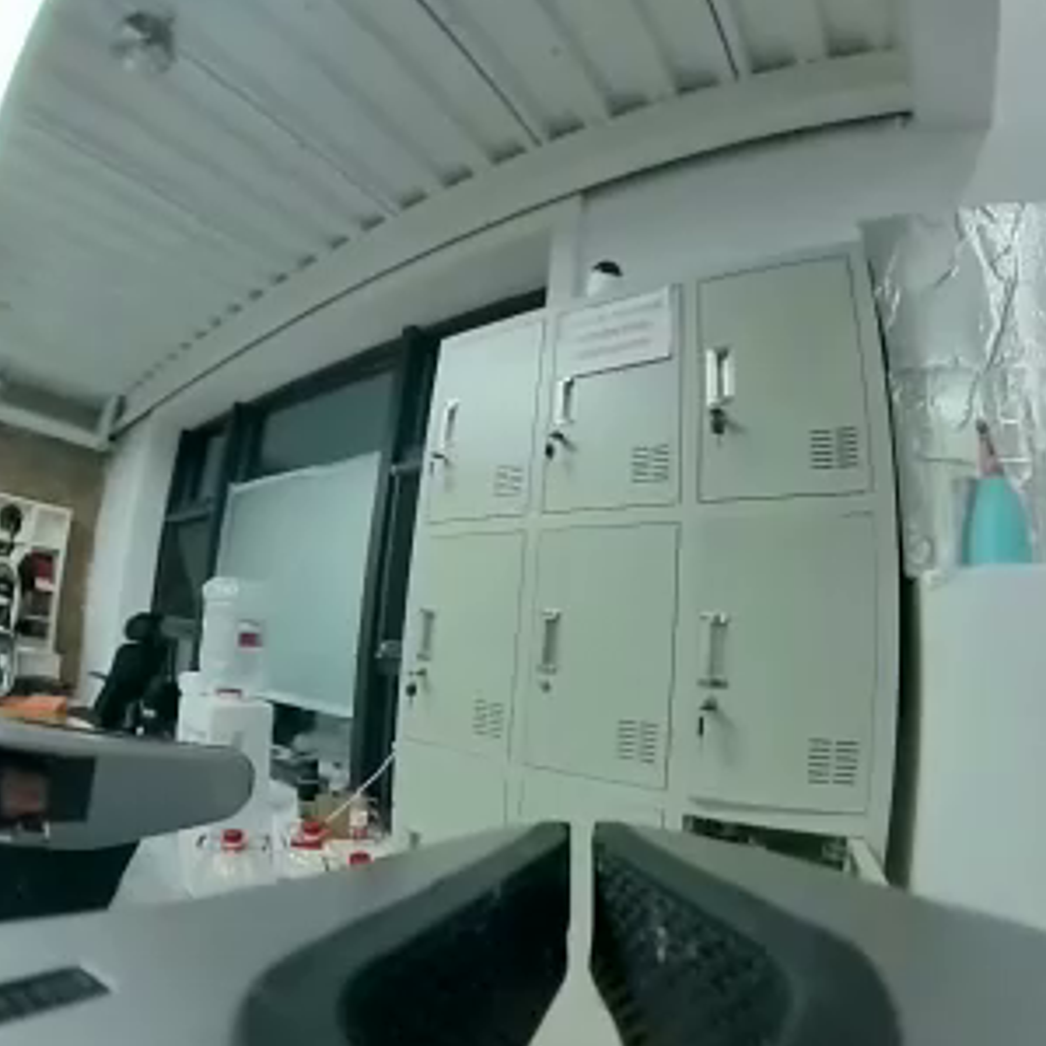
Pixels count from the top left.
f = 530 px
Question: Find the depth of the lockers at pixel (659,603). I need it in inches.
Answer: Approximately 30.5 in

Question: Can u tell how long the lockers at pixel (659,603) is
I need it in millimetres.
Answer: Approximately 393 mm

